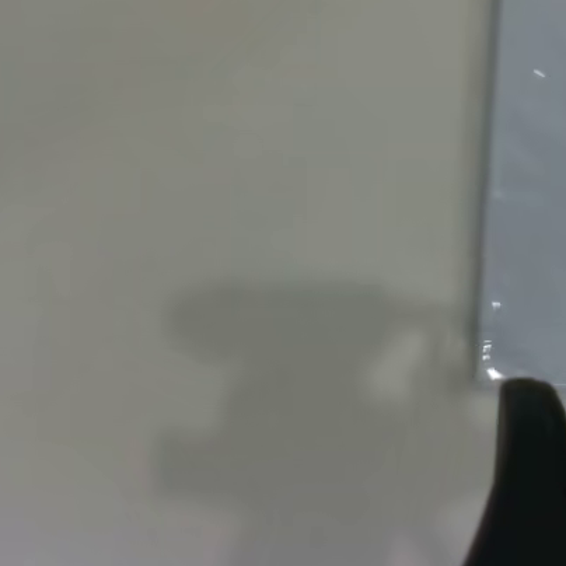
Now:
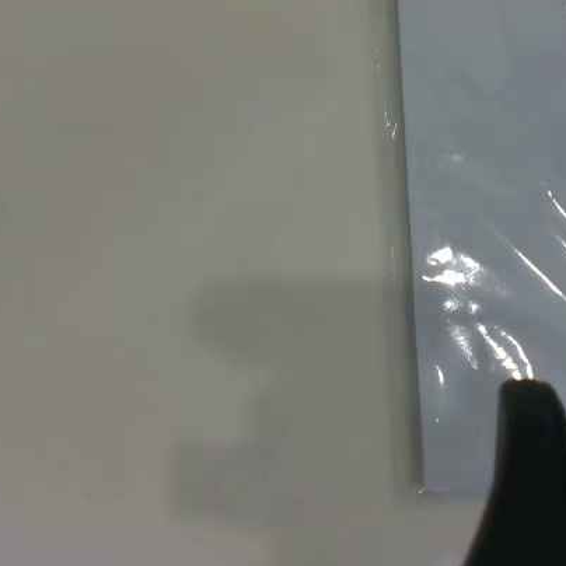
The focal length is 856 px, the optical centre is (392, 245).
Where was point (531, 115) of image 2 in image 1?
out of view
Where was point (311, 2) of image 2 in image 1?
out of view
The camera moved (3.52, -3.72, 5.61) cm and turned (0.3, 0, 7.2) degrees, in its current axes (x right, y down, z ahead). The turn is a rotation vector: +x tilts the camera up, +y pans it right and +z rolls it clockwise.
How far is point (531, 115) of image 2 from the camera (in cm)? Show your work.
In image 1: out of view, so can't triangulate
Depth by eye ≈ 35.3 cm
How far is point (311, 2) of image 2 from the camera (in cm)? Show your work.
In image 1: out of view, so can't triangulate
Depth by eye ≈ 35.5 cm
